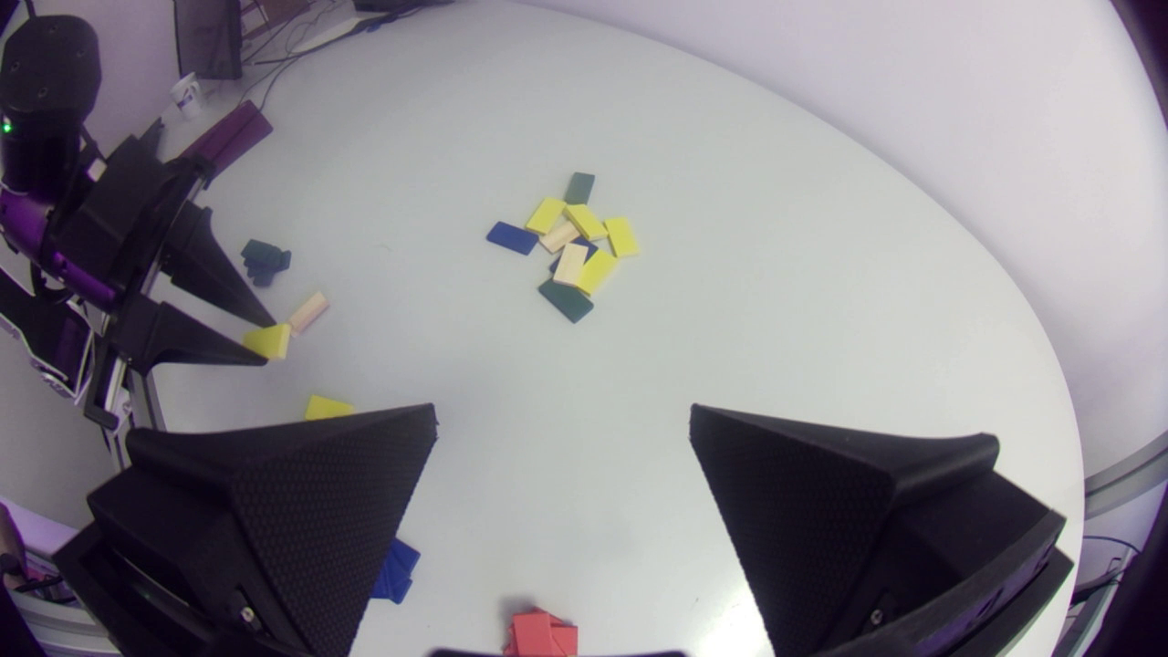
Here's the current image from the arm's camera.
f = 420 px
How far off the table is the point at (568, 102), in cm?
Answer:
0.0
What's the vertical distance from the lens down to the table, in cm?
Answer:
28.5
